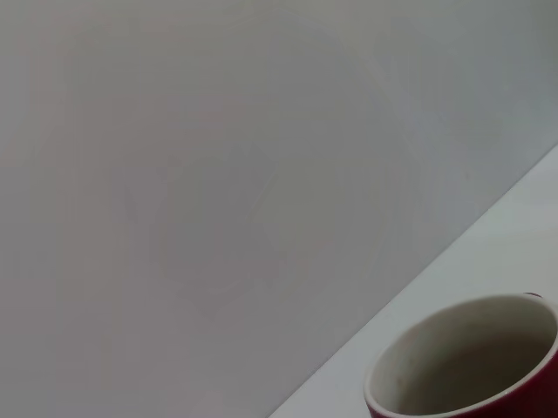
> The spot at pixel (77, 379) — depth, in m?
0.427 m
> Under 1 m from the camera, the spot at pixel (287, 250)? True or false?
true
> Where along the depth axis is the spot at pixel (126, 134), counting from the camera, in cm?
44.5 cm
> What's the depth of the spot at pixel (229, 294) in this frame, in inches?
19.2 in
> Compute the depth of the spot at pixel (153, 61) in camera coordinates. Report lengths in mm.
457 mm
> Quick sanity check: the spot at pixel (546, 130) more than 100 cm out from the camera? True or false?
false
